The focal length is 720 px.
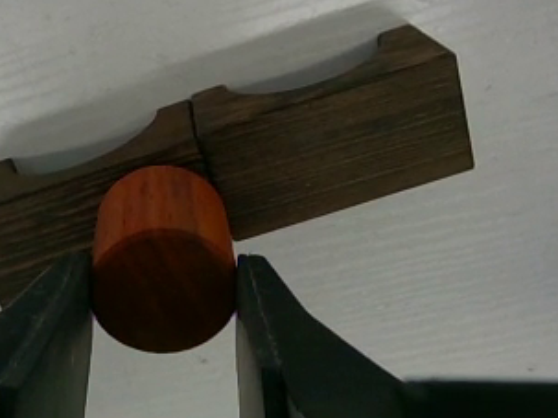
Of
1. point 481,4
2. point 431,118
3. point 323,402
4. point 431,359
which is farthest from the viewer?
point 431,359

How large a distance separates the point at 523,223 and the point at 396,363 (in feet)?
0.198

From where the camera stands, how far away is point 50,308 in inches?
4.27

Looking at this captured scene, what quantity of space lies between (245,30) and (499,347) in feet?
0.449

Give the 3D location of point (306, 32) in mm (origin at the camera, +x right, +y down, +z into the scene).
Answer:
(7, -46, 188)

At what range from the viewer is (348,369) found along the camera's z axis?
88 millimetres

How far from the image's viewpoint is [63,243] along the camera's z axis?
0.168m

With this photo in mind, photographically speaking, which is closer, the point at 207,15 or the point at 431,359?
the point at 207,15

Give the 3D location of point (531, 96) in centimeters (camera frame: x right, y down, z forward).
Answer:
(7.1, -3.2, 21.1)

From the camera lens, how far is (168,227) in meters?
0.137

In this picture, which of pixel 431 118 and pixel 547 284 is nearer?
pixel 431 118

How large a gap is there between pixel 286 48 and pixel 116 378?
116 mm

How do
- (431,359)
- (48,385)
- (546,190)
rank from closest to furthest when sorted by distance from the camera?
(48,385)
(546,190)
(431,359)

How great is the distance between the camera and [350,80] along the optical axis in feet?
0.550

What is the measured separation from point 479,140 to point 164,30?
0.096m

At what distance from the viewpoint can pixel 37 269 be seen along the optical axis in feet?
0.560

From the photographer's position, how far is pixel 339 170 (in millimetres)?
172

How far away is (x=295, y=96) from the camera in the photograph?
16.7 centimetres

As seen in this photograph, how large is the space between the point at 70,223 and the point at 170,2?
0.061 metres

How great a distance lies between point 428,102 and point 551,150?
6.8cm

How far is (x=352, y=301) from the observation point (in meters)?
0.229

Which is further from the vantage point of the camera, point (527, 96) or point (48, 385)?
point (527, 96)

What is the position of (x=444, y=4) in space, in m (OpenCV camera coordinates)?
(0.043, -0.054, 0.194)
